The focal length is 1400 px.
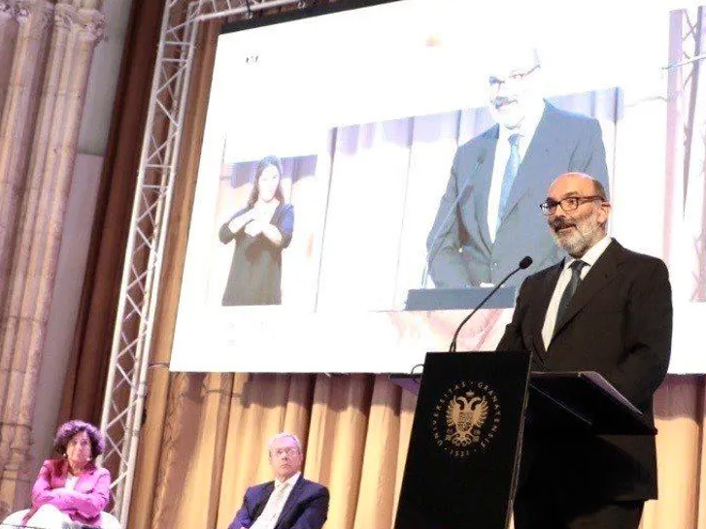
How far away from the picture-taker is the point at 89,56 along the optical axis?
9.08m

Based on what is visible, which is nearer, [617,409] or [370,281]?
[617,409]

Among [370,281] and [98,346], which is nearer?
[370,281]

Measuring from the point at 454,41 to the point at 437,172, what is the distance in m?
0.74

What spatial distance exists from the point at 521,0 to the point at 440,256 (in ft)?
4.64

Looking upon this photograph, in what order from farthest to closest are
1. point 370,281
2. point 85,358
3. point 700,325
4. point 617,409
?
point 85,358
point 370,281
point 700,325
point 617,409

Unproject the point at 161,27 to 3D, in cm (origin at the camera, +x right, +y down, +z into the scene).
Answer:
(-127, -157, 919)

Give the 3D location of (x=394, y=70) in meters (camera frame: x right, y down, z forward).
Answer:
(0.23, -1.07, 7.66)

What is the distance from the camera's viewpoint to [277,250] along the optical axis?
7.90 m

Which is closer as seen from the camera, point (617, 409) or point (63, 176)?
point (617, 409)

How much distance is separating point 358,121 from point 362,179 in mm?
336

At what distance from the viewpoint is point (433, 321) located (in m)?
7.10

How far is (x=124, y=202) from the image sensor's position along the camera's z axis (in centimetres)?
914

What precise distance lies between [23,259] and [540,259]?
11.8 feet

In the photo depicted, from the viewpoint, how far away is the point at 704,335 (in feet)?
20.4

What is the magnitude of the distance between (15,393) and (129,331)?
2.60 ft

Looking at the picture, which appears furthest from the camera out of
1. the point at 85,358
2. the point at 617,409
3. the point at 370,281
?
the point at 85,358

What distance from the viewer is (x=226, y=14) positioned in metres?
8.78

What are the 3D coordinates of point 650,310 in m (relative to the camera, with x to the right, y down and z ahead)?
(0.64, 0.10, 3.02)

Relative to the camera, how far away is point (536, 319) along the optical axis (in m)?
3.28

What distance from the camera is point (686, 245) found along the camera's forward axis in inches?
252

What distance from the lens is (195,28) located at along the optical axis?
9.03 metres

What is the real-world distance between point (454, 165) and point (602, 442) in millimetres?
4438
